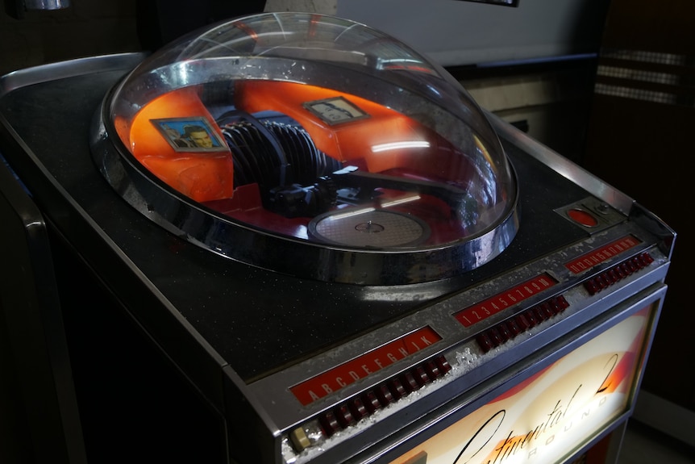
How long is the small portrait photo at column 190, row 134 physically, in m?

0.113 m

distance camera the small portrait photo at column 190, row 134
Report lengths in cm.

137.3 cm

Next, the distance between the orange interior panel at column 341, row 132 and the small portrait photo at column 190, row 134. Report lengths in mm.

222 mm

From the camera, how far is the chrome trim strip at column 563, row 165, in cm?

155.2 cm

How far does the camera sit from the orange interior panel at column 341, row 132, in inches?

56.5 in

